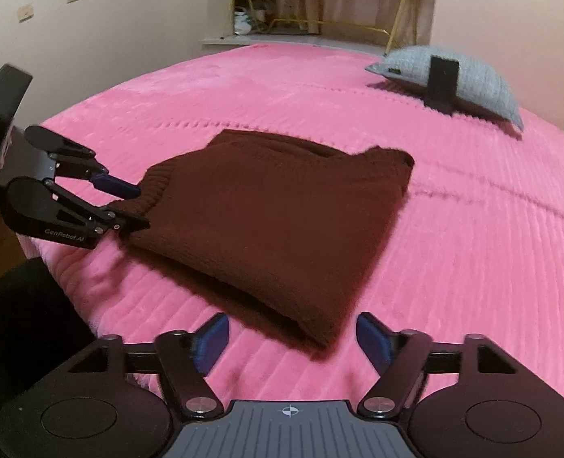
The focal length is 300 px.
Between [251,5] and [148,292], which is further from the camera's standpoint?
[251,5]

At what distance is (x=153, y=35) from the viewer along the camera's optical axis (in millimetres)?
1512

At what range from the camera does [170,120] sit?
1.670ft

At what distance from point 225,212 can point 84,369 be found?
0.689 feet

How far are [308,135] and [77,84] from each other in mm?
1702

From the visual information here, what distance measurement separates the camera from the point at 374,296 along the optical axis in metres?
0.221

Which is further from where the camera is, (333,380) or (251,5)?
(251,5)

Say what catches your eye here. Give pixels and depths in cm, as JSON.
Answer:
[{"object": "sweater", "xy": [274, 216], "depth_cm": 26.6}, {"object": "bedspread", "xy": [473, 289], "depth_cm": 22.4}]

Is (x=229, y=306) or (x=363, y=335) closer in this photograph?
(x=363, y=335)

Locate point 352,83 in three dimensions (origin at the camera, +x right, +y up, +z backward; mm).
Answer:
(185, 386, -724)

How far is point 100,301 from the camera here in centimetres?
21.4

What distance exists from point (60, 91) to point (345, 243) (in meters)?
1.888

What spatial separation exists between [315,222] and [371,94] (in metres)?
0.535

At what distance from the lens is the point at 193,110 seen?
1.774ft

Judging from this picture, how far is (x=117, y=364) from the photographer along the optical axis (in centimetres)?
6.7

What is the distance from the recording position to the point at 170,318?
20.8cm

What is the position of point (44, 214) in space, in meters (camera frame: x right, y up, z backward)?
(-0.165, 0.012, -0.164)

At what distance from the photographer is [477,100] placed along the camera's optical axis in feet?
1.924
